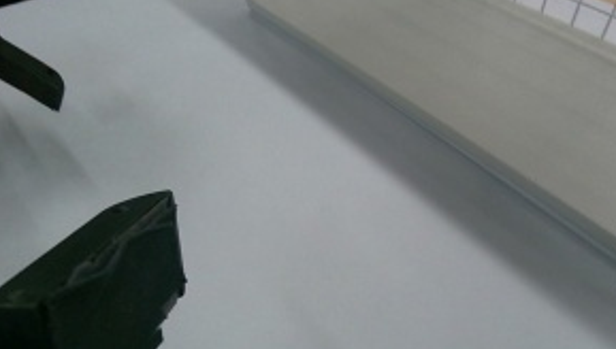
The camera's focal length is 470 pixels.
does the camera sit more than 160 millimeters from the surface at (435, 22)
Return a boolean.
true
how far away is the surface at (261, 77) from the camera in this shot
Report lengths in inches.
13.2 inches
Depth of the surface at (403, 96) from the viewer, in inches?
11.2 inches
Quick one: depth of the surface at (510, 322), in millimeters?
199 millimeters
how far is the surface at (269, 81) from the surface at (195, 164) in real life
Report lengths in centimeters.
8.5 centimeters
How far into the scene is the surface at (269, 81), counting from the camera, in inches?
13.0 inches
